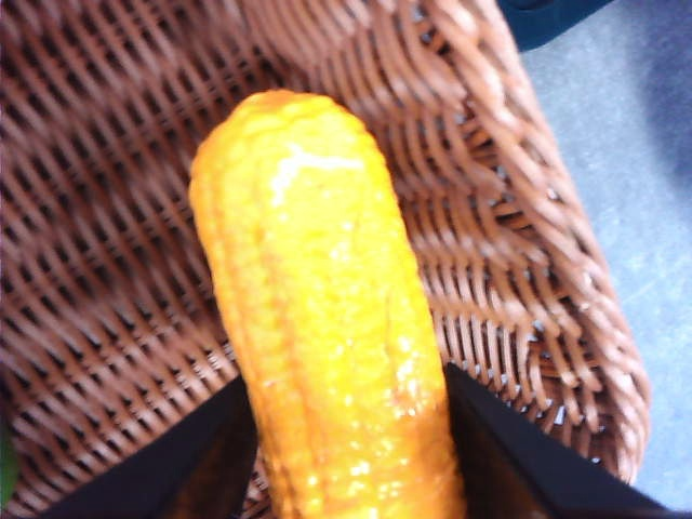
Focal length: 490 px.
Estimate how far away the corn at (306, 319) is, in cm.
10.4
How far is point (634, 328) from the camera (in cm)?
20.4
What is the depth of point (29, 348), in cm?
13.6
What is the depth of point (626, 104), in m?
0.181
